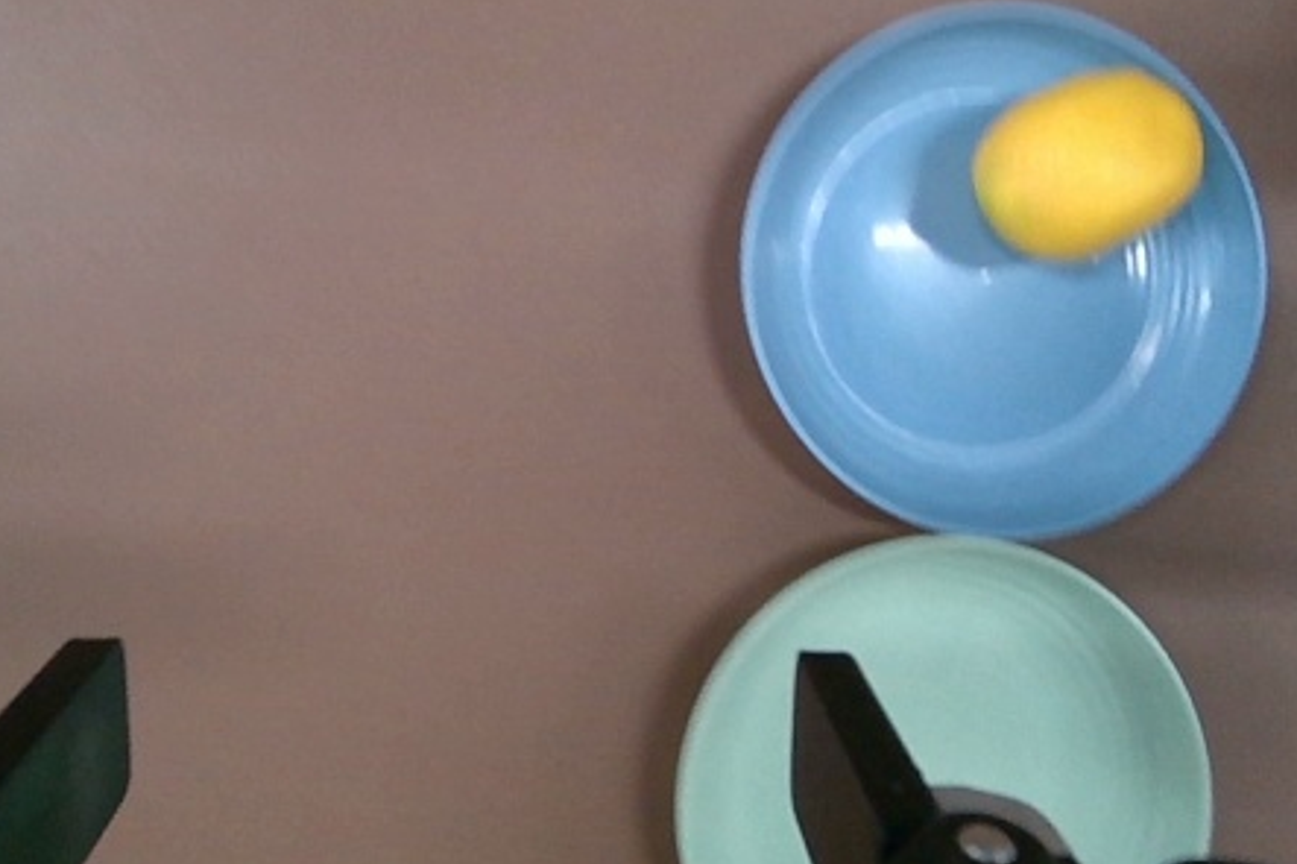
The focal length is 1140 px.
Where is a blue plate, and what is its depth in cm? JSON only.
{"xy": [903, 352], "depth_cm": 42.7}
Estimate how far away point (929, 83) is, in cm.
42.6
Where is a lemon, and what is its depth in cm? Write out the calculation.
Position in the image: (1090, 159)
Opposite edges: (1055, 86), (1125, 241)
Apparent span = √((1125 - 1055)² + (241 - 86)²) = 170 px
Physical span ≈ 5.3 cm
Distance from the camera = focal length · physical span / apparent span = 1140 · 5.3 / 170 = 35.5 cm
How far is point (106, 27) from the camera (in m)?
0.431
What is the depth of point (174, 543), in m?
0.427
